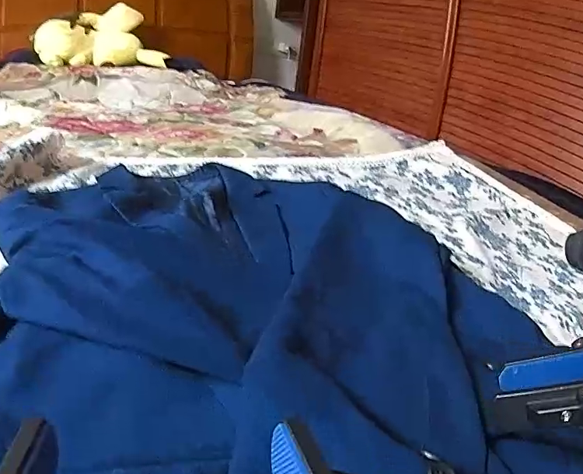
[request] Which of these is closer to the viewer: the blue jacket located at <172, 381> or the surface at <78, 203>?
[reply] The blue jacket located at <172, 381>.
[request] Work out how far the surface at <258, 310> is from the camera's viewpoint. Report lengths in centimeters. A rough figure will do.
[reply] About 33 cm.
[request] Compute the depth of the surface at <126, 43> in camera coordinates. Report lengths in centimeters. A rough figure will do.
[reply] About 154 cm.
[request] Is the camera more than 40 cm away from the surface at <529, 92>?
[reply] Yes.
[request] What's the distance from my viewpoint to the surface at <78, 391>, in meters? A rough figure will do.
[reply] About 0.21 m.
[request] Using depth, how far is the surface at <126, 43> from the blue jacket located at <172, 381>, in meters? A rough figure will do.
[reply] About 1.60 m.
